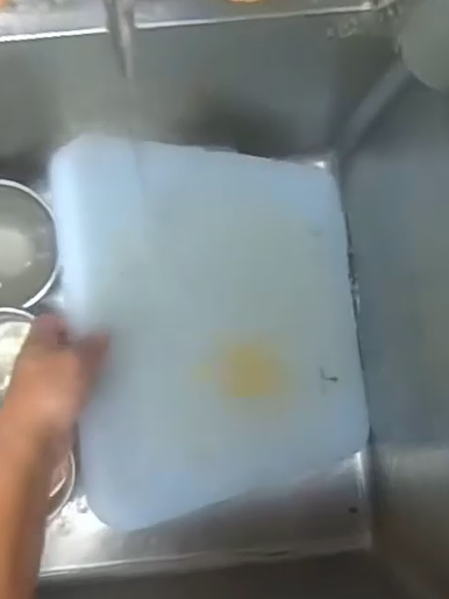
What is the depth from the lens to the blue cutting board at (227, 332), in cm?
67.8
